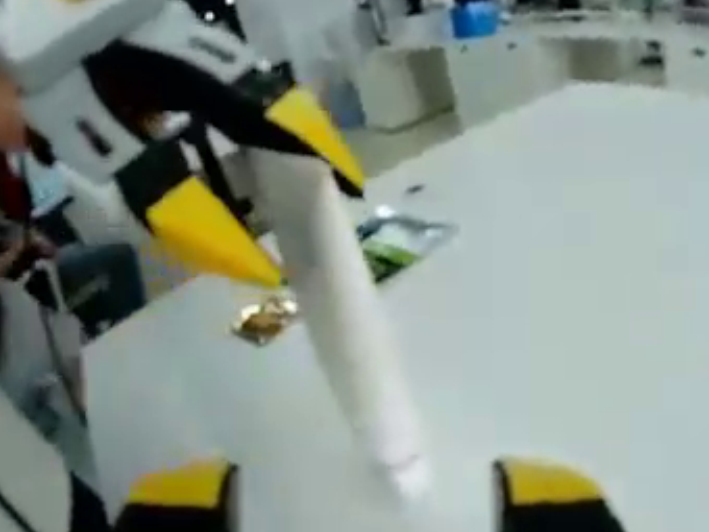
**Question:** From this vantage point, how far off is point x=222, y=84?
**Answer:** approx. 0.15 meters

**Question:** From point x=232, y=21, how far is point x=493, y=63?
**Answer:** approx. 3.61 meters

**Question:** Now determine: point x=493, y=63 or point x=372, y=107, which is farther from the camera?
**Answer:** point x=372, y=107

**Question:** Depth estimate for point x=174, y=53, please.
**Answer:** approx. 0.15 meters

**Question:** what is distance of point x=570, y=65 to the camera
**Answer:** approx. 2.41 meters

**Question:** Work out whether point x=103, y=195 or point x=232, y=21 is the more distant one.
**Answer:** point x=232, y=21

